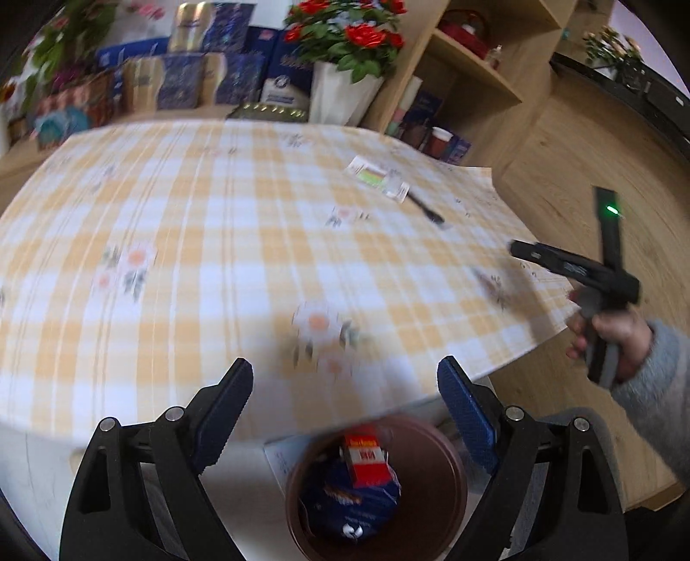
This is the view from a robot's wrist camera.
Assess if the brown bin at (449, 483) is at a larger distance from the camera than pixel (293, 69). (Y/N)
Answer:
N.
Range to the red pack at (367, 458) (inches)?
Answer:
13.4 inches.
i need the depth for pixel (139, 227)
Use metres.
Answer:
0.201 metres.
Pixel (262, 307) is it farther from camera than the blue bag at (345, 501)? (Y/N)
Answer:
N.
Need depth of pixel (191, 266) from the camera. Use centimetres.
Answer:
19.9 centimetres.
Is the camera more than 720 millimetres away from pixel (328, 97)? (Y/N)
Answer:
N.
